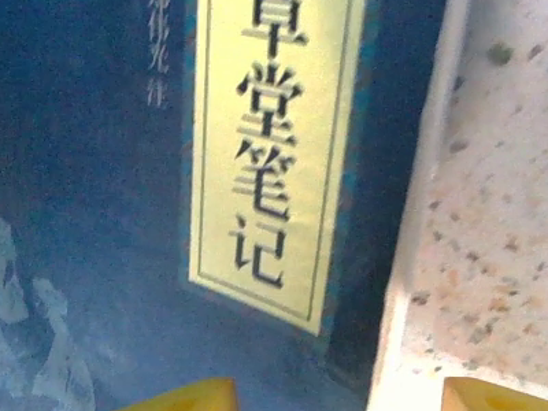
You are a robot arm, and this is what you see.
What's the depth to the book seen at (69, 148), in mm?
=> Looking through the camera, the book seen at (69, 148) is about 117 mm away.
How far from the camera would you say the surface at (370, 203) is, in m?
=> From where the picture was taken, the surface at (370, 203) is about 0.088 m away.
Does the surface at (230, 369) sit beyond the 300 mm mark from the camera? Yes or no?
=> No.
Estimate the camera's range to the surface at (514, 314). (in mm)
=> The surface at (514, 314) sits 93 mm from the camera.
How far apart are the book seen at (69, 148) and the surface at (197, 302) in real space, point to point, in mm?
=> Measured in 3D, the distance from the book seen at (69, 148) to the surface at (197, 302) is 42 mm.
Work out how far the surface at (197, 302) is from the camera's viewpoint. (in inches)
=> The range from the camera to the surface at (197, 302) is 4.3 in.
